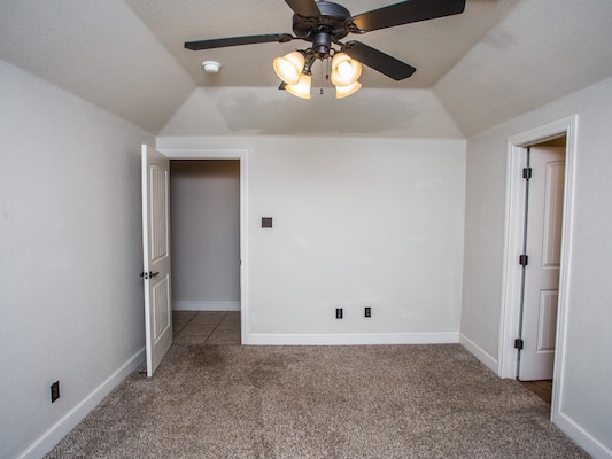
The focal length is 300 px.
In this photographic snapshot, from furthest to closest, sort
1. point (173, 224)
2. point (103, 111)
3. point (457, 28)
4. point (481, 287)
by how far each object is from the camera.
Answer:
point (173, 224)
point (481, 287)
point (103, 111)
point (457, 28)

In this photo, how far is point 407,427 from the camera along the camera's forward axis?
1999 millimetres

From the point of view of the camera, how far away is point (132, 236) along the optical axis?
109 inches

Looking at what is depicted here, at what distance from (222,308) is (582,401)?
3.95m

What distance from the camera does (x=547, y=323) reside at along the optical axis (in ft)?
8.27

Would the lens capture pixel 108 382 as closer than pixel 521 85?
No

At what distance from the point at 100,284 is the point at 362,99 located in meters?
2.62

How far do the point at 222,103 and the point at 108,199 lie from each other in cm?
126

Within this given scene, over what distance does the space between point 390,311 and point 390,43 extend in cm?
252

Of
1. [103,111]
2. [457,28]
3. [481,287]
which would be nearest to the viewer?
[457,28]

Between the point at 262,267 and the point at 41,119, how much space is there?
2.08 metres

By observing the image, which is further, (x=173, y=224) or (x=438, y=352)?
(x=173, y=224)

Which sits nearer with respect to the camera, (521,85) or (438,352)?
(521,85)

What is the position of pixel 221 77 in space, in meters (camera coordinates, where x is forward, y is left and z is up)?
(2.51, 0.69, 1.24)

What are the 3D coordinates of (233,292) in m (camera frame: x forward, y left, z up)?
(4.45, 1.04, -0.91)

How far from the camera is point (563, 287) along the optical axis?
195cm

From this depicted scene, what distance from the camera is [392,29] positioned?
1.83 m

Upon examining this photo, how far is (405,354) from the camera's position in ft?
9.99

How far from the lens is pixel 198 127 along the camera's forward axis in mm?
3072

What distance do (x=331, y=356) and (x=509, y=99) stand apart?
269cm

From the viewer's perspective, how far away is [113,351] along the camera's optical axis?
8.22ft

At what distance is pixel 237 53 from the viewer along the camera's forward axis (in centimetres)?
213

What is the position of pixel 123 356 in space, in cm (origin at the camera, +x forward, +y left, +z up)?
(265, 155, -108)
